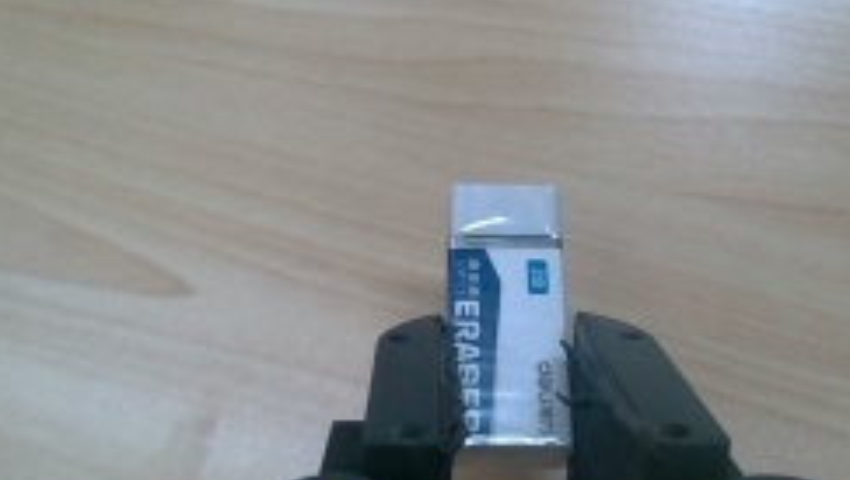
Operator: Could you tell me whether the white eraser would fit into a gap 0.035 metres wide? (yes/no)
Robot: yes
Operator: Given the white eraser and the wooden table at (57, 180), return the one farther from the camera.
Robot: wooden table
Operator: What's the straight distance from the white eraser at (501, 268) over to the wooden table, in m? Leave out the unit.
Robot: 0.105
